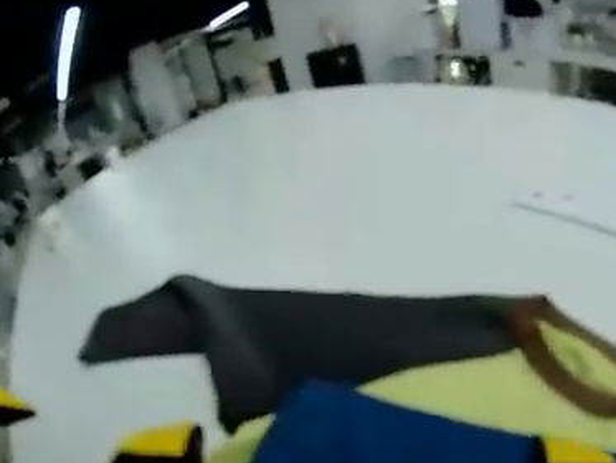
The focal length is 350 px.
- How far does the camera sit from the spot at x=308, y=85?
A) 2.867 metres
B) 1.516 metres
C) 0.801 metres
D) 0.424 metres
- A
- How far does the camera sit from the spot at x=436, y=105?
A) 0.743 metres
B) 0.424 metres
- A
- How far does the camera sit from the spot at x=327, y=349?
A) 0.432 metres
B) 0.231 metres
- B
